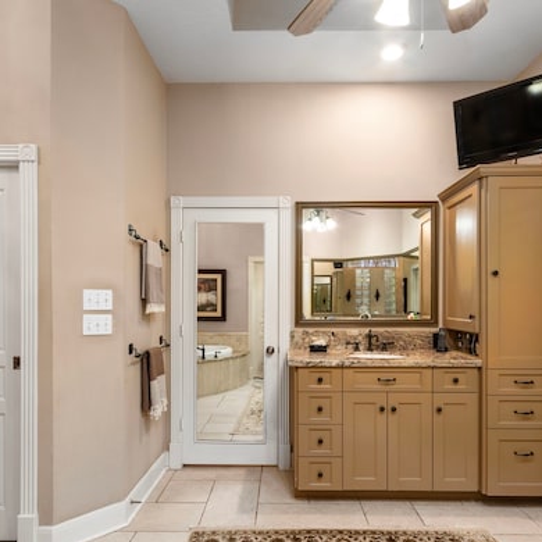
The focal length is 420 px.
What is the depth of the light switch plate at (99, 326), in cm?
240.6
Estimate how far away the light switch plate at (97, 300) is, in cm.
240.2
